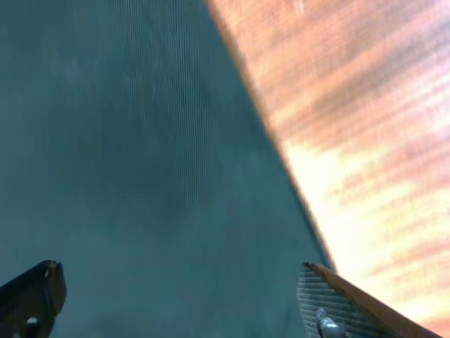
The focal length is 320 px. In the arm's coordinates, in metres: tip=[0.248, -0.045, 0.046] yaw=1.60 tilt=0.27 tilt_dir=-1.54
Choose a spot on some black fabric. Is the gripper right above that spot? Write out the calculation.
Black fabric: at (71, 150)
Spot straight below the gripper: (216, 182)
Error right in the image ~ -0.077 m
Error up in the image ~ 0.006 m
Image right, in the arm's axes = (cos(yaw), sin(yaw)) = (cos(1.60), sin(1.60)) = (-0.029, 1.000)
Image up, in the arm's axes = (-sin(yaw), cos(yaw)) = (-1.000, -0.029)
Move = error right * image right + error up * image up = -0.077 * (-0.029, 1.000) + 0.006 * (-1.000, -0.029) = (-0.004, -0.077) m
Target = tip + move = (0.248, -0.045) + (-0.004, -0.077) = (0.244, -0.122) m
Distance to move = sqrt((-0.004)**2 + (-0.077)**2) = 0.077 m
Lined up (within 0.02 m)? 0.077 >= 0.02, so no
